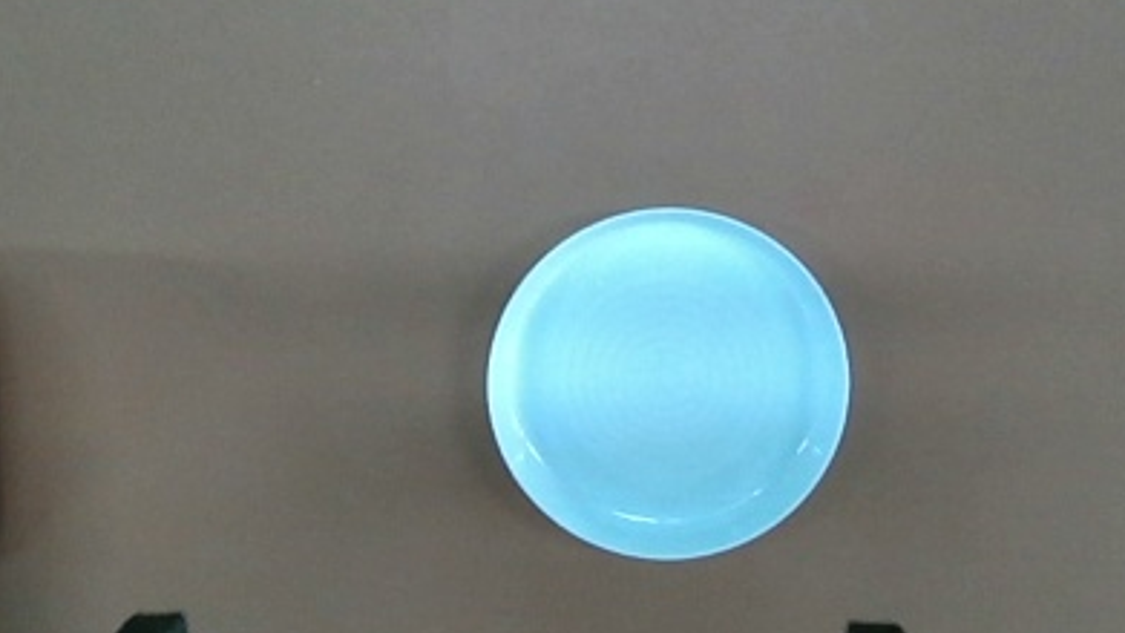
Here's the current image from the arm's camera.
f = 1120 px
Input: I'd like to know the width of the blue plate @ (666,384).
A: 18.5 centimetres
B: 83.2 centimetres
C: 176.2 centimetres
D: 39.3 centimetres
Output: A: 18.5 centimetres
